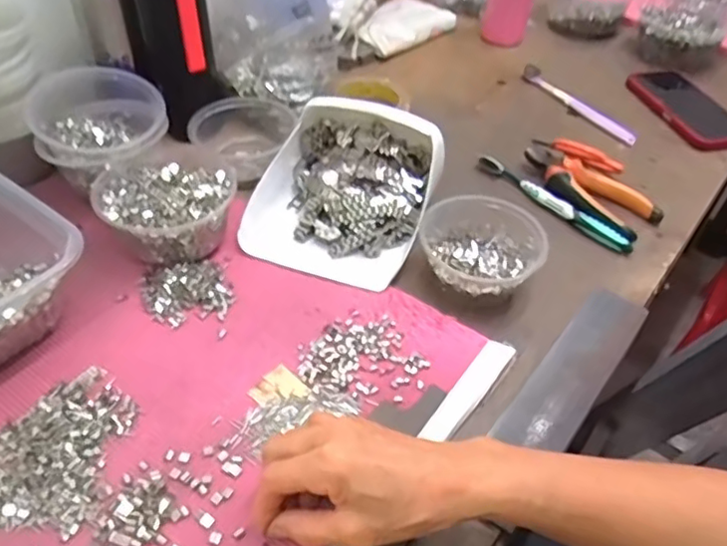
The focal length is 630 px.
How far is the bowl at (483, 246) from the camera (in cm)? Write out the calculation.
Edges: (420, 246), (548, 246)
True size parallel to the image plane ≈ 11.2 cm
Apparent size = 548 − 420 = 128 px
Depth = focal length × true size / apparent size = 630 × 11.2 / 128 = 55.1 cm
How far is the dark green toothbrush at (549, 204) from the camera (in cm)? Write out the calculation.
Edges: (478, 159), (632, 251)
True size parallel to the image plane ≈ 18.2 cm
Apparent size = √((632 − 478)² + (251 − 159)²) = 179 px
Depth = focal length × true size / apparent size = 630 × 18.2 / 179 = 64.1 cm
